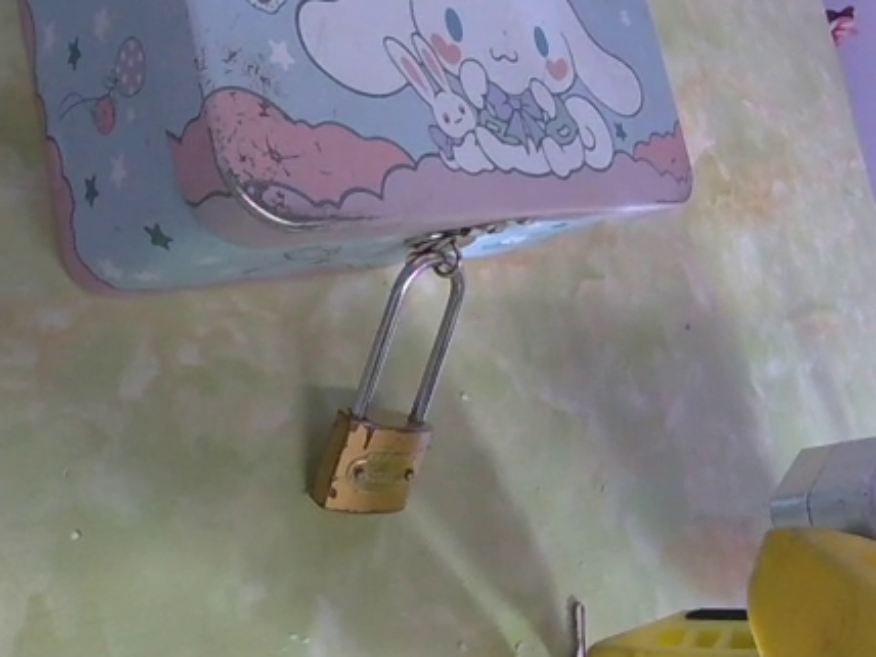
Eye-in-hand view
Give the along-axis distance from the fingertip plane to the padlock near [373, 451]. In mm, please. A rough figure will do. Reply in plain English. -> Still 93 mm.
Which way, and how far, should the hand shift sideways to be centered on the padlock near [373, 451]? In mm, please. A rough figure will do. Reply in plain English. -> It's 6 mm to the right.
